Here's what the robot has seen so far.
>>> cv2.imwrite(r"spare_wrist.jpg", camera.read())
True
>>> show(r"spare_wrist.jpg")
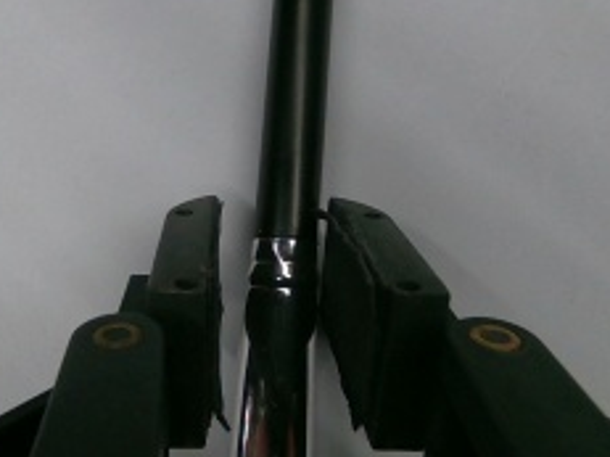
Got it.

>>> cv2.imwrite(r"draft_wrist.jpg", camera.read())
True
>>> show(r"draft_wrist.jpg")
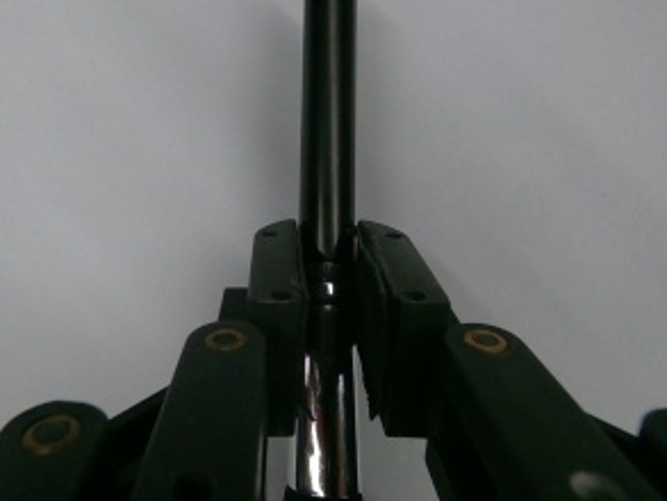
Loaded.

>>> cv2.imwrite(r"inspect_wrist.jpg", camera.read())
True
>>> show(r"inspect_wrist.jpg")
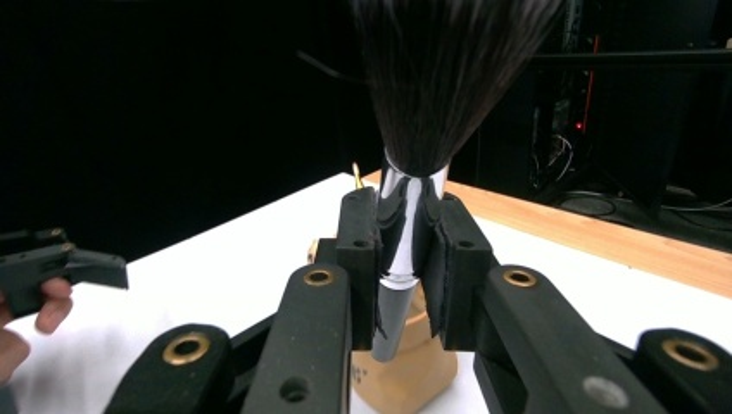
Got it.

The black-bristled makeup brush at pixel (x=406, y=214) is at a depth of 9 cm.
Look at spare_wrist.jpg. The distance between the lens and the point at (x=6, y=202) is 11 cm.
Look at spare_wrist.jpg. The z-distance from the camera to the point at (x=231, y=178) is 12 cm.
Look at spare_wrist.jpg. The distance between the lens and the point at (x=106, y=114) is 11 cm.
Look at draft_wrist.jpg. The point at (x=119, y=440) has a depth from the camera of 6 cm.
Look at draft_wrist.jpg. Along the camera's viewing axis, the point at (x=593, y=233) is 14 cm out.
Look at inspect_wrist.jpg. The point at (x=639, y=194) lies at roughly 148 cm from the camera.
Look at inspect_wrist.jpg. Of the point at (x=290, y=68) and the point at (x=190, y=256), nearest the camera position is the point at (x=190, y=256).
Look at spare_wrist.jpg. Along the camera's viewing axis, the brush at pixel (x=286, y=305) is 9 cm out.
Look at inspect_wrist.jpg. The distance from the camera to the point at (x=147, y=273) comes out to 41 cm.
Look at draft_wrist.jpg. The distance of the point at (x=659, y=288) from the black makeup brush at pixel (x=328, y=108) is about 11 cm.
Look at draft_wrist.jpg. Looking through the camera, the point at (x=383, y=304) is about 8 cm away.
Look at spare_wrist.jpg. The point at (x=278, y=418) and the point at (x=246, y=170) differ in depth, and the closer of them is the point at (x=278, y=418).
